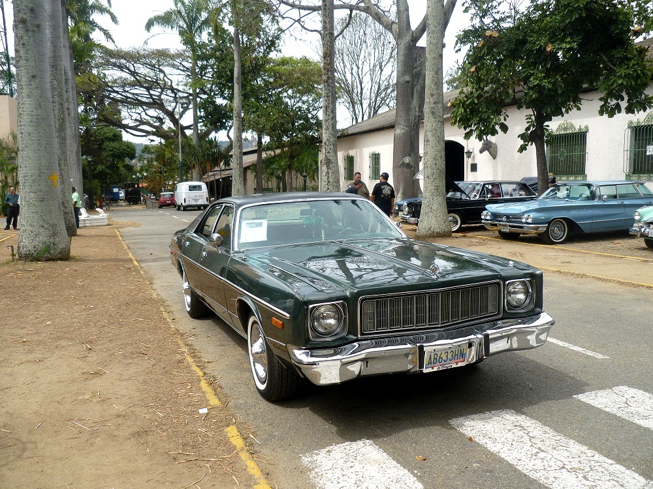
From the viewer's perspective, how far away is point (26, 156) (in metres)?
10.9

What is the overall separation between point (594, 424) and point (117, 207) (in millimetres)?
59956

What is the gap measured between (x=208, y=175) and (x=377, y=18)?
3690cm

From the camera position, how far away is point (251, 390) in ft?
15.5

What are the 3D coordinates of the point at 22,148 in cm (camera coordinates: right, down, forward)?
(-554, -176, 1097)

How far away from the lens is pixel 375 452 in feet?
11.8

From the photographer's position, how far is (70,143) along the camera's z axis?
816 inches

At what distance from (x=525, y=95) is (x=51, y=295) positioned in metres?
12.5

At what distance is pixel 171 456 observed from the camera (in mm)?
3594

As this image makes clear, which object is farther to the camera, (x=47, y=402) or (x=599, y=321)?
(x=599, y=321)

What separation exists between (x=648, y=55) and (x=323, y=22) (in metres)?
9.70

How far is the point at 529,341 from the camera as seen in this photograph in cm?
425

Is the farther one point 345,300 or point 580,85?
point 580,85

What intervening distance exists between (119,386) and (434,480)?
8.97 ft

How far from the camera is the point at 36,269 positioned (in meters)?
10.5

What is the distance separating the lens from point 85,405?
14.5 feet

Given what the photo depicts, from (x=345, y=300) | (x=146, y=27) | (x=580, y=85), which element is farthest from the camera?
(x=146, y=27)

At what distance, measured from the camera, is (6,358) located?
5.54 m

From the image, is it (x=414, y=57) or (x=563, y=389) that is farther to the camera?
(x=414, y=57)

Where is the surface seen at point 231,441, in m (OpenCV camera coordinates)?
(-0.60, 1.24, 3.79)

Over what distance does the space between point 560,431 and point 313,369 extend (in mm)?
1625

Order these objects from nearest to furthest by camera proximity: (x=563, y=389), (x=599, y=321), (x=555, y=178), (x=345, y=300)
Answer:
1. (x=345, y=300)
2. (x=563, y=389)
3. (x=599, y=321)
4. (x=555, y=178)

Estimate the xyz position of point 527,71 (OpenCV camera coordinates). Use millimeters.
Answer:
(5177, -4455, 15453)
